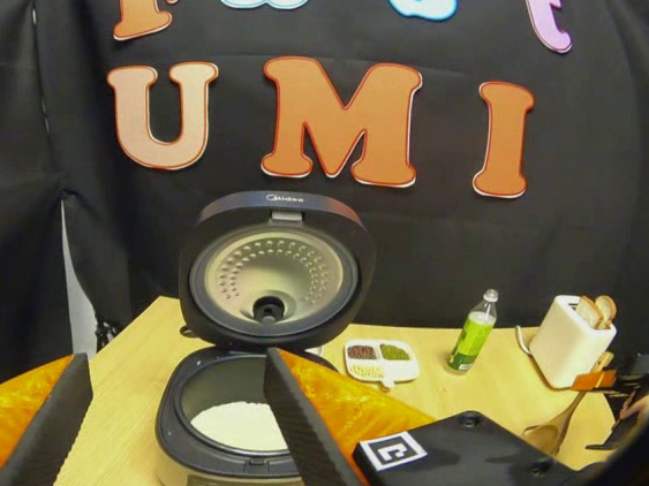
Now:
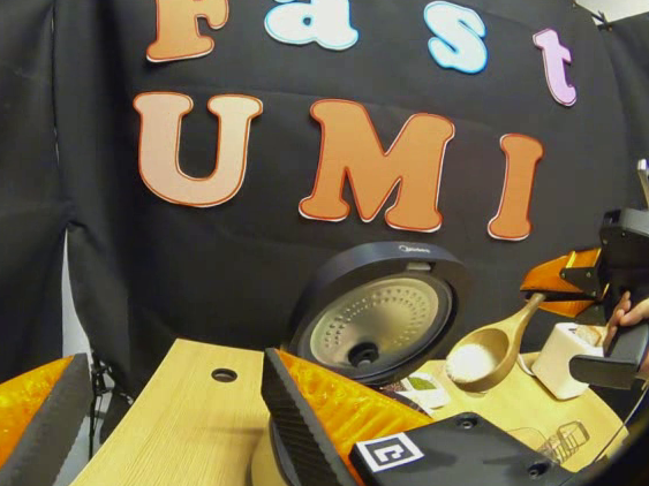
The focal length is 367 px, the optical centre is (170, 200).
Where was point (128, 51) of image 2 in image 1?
[100, 32]
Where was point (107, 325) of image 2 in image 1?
[107, 287]
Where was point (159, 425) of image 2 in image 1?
[114, 368]
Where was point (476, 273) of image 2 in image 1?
[462, 233]
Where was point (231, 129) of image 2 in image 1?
[191, 94]
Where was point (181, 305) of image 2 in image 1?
[169, 266]
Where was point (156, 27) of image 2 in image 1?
[120, 7]
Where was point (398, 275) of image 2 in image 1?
[262, 221]
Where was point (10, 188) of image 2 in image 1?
[3, 165]
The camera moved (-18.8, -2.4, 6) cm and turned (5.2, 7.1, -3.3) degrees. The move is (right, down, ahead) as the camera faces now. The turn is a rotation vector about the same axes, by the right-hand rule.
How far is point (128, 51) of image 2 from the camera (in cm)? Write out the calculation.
Same point in image 1: (100, 32)
Lens distortion: too large to triangulate
Depth ≈ 92.5 cm
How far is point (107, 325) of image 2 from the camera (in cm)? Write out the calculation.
Same point in image 1: (107, 287)
Lens distortion: too large to triangulate
Depth ≈ 107.5 cm
